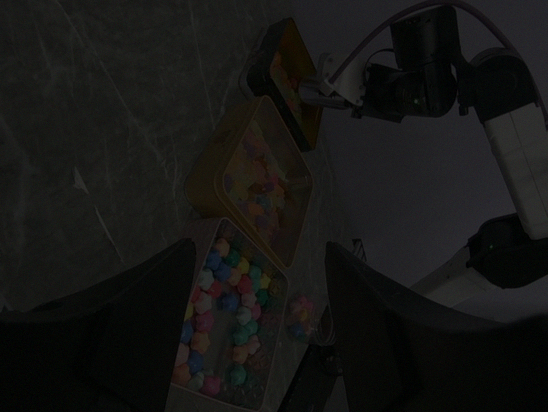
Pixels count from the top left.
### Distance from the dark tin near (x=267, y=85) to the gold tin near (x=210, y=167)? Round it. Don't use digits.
Seven inches

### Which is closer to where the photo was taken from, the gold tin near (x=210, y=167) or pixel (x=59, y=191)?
Pixel (x=59, y=191)

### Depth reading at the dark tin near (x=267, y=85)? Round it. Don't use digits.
Nineteen inches

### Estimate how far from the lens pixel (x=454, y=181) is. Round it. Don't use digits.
Thirty inches

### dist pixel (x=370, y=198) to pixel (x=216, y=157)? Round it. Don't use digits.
Twenty-three inches

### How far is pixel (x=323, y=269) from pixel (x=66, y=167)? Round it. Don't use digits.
Twenty-one inches

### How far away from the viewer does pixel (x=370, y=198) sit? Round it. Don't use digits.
Thirty-four inches

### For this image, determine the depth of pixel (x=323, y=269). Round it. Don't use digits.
Twenty-eight inches

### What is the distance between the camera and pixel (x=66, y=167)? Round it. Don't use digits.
Eleven inches

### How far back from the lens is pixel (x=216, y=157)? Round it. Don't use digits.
Sixteen inches

